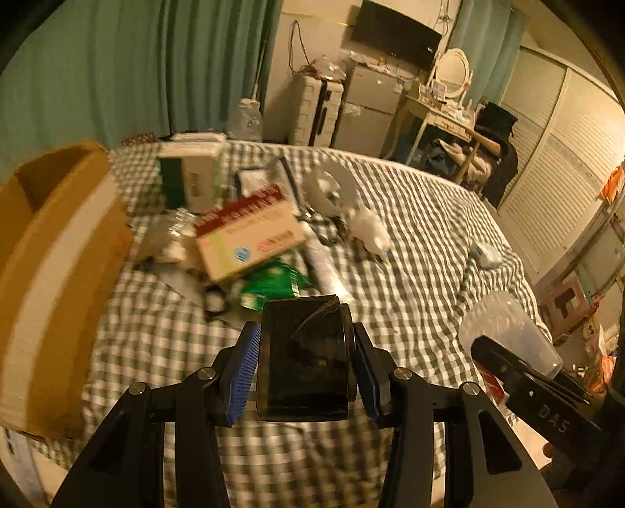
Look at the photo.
**farther from camera: the red-and-white box at (250, 234) or the white plush toy at (367, 226)?**
The white plush toy.

**Hey, which is nearer the camera, the black tape roll at (305, 356) or the spot at pixel (115, 309)?**
The black tape roll at (305, 356).

**Is the green-white carton at (191, 176) more in the foreground than the checked cloth at (410, 250)? Answer yes or no.**
Yes.

**From the camera's viewpoint, is the spot at pixel (224, 344) closer in than the spot at pixel (204, 406)? Answer yes or no.**
No.

